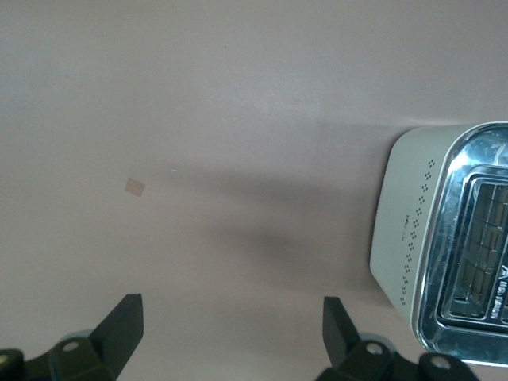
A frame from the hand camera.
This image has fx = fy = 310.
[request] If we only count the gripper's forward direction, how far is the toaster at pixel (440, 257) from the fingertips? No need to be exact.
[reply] 13cm
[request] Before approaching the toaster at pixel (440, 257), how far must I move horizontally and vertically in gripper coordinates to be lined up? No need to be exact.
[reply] right by 19cm, then down by 2cm
